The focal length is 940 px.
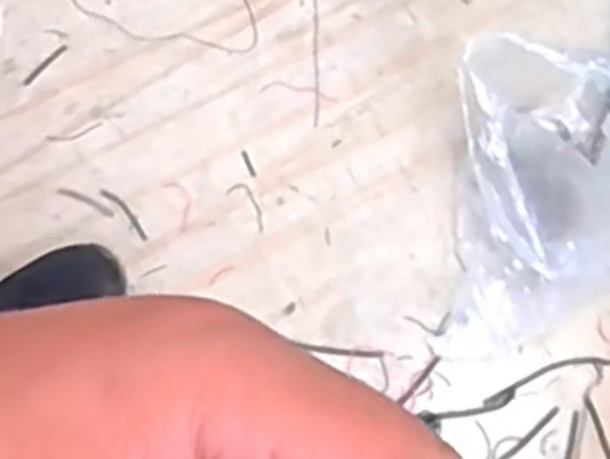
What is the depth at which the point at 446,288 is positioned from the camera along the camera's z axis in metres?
0.795

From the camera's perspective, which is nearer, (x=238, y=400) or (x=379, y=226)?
(x=238, y=400)

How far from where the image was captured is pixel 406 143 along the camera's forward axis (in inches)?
33.04

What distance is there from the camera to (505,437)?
0.763m

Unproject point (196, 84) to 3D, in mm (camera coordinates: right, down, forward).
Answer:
(-97, -130, 843)

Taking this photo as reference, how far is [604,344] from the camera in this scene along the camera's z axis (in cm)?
79.2

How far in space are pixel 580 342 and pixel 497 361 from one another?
75 mm

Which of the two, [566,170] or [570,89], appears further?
[570,89]

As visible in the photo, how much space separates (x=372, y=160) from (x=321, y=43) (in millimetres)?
126

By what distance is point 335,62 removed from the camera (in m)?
0.861

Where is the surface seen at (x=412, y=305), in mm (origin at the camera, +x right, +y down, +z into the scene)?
(89, 63, 788)

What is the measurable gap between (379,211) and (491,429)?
0.200 metres

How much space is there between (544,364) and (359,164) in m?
0.229

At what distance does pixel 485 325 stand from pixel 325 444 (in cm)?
64.3

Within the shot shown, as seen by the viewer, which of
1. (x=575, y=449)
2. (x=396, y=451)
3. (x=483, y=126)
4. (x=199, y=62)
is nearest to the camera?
(x=396, y=451)

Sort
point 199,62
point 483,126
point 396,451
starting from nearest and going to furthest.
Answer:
point 396,451 → point 483,126 → point 199,62

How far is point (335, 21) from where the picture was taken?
880 millimetres

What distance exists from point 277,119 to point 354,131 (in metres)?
0.068

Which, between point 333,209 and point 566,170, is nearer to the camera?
point 566,170

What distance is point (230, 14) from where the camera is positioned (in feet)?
2.878

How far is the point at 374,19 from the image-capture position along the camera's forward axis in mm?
886

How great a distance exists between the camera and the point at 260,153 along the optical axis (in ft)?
2.676

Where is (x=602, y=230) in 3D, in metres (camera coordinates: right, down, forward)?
(0.214, 0.001, 0.685)
